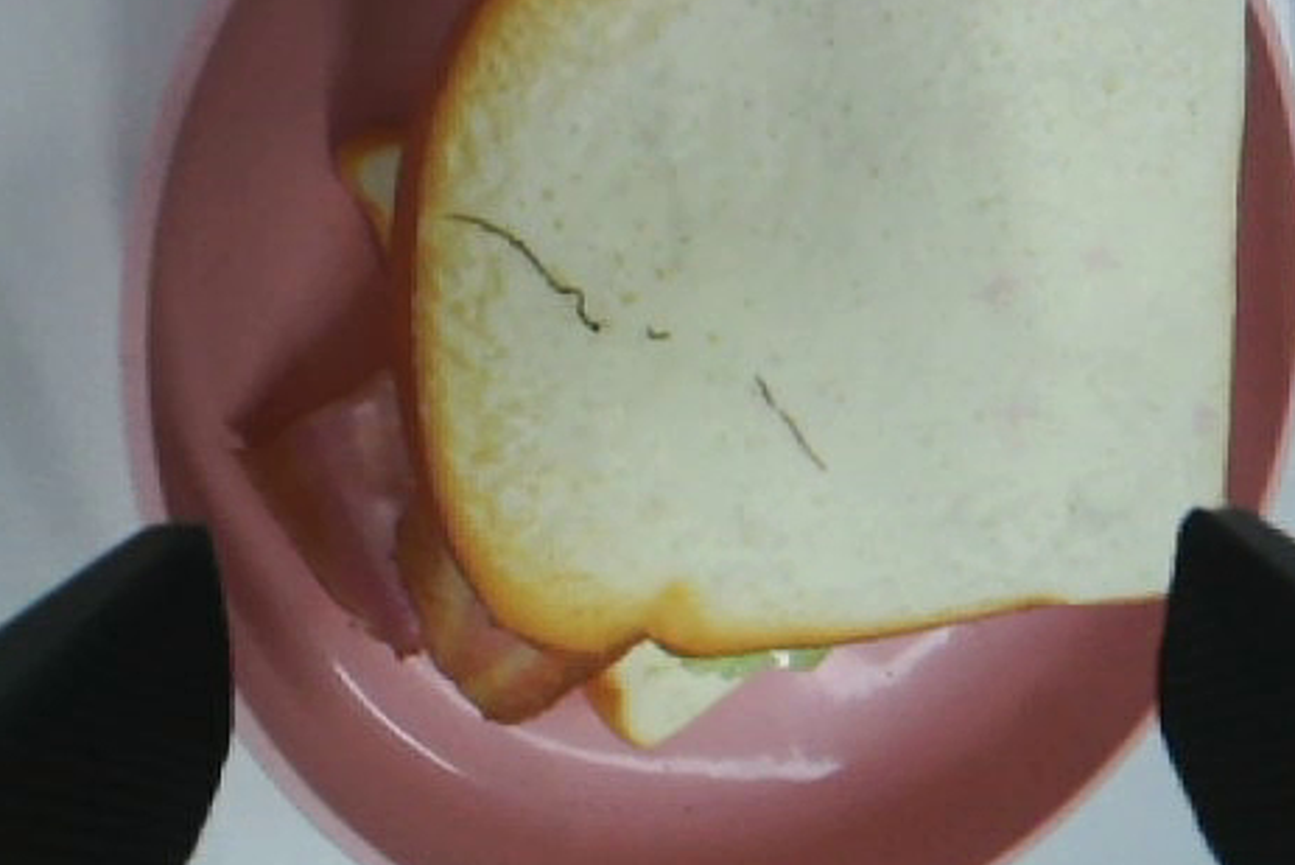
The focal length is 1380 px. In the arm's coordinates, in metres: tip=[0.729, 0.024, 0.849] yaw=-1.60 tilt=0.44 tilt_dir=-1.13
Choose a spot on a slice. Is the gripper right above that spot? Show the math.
Slice: at (820, 258)
Where the gripper would land: (497, 424)
Gap right in the picture ≈ 0.045 m
Gap up in the picture ≈ 0.019 m
Picture right, in the arm's axes = (cos(yaw), sin(yaw)) = (cos(-1.60), sin(-1.60)) = (-0.029, -1.000)
Picture up, in the arm's axes = (-sin(yaw), cos(yaw)) = (1.000, -0.029)
Move = gap right × picture right + gap up × picture up = 0.045 × (-0.029, -1.000) + 0.019 × (1.000, -0.029) = (0.018, -0.046) m
New position = tip + move = (0.729, 0.024) + (0.018, -0.046) = (0.747, -0.022) m
Distance to move = √(0.018² + (-0.046)²) = 0.049 m
Lined up (within 0.02 m)? 0.049 ≥ 0.02, so no
